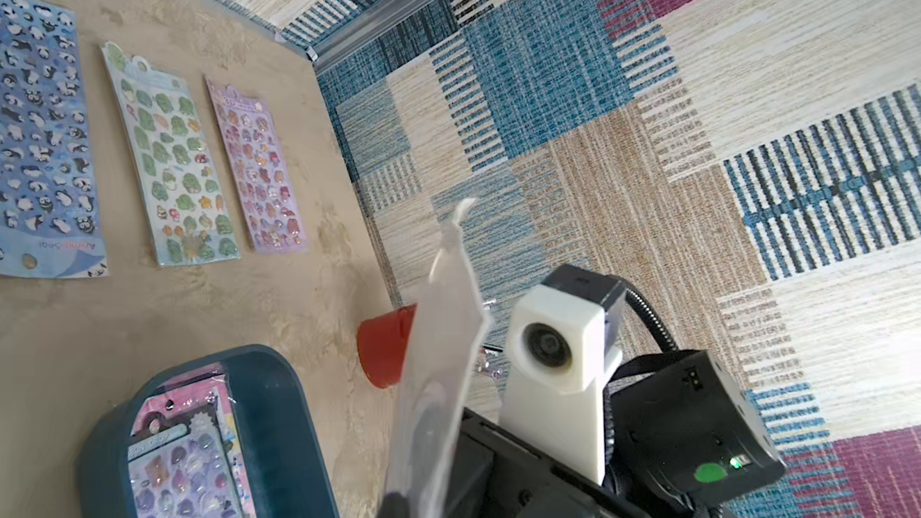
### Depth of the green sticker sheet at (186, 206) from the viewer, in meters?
About 0.44 meters from the camera.

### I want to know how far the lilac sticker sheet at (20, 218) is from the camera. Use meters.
Approximately 0.31 meters.

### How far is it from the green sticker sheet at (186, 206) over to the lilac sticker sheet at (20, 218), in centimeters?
Somewhere around 14 centimeters.

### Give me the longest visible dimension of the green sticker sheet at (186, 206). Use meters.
Somewhere around 0.19 meters.

